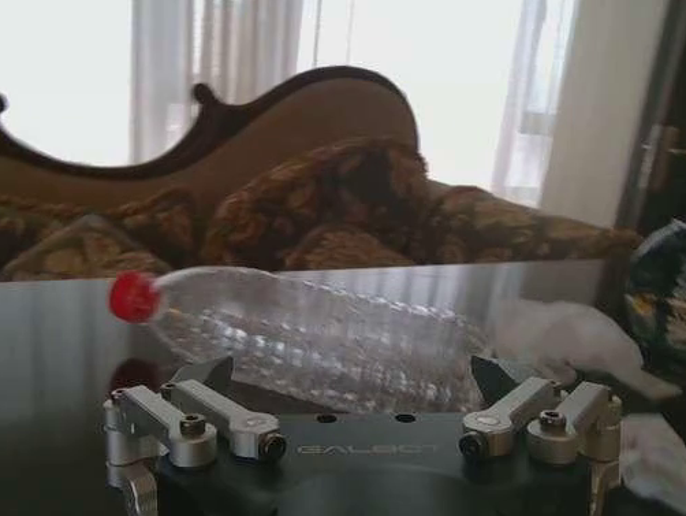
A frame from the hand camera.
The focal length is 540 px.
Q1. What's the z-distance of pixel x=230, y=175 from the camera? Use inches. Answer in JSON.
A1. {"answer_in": 62.9}

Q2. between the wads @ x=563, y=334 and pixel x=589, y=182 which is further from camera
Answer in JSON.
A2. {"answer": "pixel x=589, y=182"}

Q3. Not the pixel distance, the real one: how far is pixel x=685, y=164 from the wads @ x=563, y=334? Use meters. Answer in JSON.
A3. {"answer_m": 2.022}

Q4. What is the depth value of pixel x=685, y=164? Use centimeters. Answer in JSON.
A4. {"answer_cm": 198.9}

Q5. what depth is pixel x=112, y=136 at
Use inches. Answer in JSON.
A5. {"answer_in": 79.6}

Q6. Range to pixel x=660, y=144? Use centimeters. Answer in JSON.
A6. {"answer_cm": 194.2}

